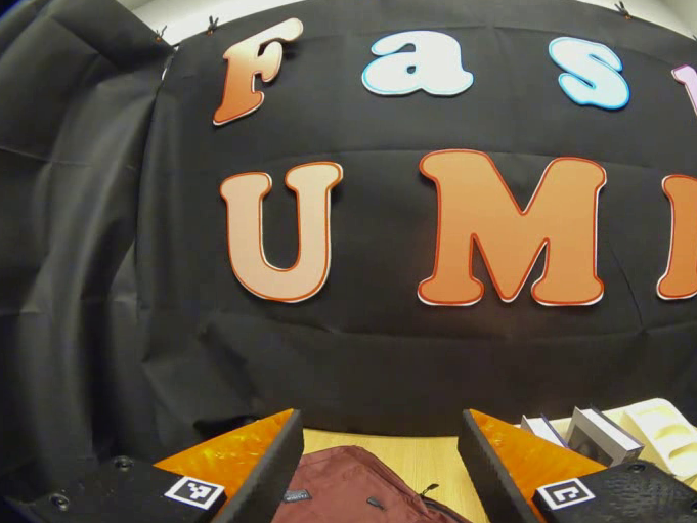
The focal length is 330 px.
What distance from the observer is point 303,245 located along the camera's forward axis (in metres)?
0.634

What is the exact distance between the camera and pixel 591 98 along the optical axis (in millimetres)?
463

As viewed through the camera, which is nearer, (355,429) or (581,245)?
(581,245)

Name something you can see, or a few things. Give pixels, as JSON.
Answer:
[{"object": "rack", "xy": [667, 438]}]

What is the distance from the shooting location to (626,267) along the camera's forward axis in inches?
18.84

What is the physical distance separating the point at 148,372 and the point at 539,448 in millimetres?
793

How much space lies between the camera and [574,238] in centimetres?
50.4

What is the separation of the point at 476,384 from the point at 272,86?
0.878m

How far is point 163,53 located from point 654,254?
1541mm

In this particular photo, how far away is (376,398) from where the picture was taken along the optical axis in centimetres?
65.0

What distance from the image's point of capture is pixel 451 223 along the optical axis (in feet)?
1.839

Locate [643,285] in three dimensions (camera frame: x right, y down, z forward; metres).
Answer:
(0.606, 0.053, 0.472)

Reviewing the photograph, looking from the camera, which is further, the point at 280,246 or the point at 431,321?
the point at 280,246

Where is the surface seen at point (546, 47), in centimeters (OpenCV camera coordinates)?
(42.4, -55.3, 48.0)

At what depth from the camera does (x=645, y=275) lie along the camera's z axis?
46.7 cm

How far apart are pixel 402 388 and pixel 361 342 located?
148mm

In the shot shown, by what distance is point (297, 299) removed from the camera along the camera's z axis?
2.131 feet

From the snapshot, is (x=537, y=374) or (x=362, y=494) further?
(x=537, y=374)
